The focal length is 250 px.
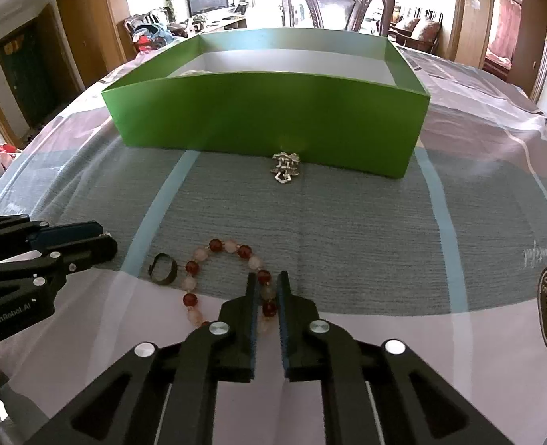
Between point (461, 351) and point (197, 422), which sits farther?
point (461, 351)

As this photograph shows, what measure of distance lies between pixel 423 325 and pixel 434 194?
104 millimetres

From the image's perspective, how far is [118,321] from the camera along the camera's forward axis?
0.118 meters

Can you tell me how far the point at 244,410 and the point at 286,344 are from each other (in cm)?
5.4

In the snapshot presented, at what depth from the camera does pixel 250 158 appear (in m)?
0.193

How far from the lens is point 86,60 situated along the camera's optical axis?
7.190 ft

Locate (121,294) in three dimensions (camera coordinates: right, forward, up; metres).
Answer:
(-0.095, 0.128, -0.046)

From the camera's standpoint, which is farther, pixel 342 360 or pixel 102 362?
pixel 102 362

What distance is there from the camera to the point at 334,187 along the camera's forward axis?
170 millimetres

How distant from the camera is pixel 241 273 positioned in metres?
0.136

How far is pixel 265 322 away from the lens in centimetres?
11.8

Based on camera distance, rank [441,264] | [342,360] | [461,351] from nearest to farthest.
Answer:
[342,360] < [461,351] < [441,264]

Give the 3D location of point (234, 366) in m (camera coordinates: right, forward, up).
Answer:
(-0.011, 0.064, -0.043)

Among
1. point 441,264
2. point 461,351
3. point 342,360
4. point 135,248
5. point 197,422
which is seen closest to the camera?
point 197,422

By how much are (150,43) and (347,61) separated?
9.770 feet

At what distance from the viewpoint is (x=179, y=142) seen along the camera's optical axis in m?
0.201

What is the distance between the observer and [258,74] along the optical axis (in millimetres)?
133

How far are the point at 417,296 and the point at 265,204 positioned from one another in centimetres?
11.2

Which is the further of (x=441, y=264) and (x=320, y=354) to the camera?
(x=441, y=264)

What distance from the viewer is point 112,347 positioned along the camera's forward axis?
0.353 ft

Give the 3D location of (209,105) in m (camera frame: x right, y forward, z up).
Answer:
(-0.047, 0.162, 0.085)

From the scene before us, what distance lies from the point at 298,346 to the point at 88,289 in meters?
0.146

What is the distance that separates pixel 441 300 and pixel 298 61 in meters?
0.319
